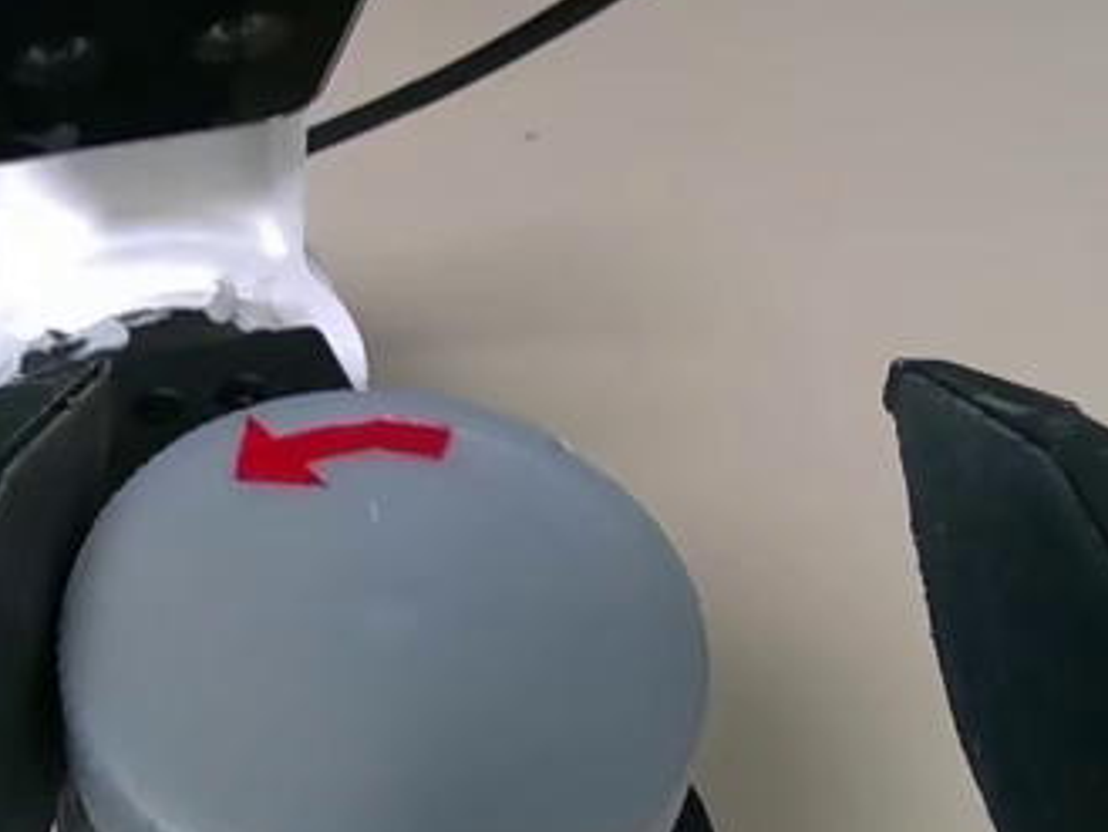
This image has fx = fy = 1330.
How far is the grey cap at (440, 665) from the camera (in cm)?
10.5
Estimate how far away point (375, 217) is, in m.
0.47
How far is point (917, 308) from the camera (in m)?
0.42
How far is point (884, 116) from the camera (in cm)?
51.6
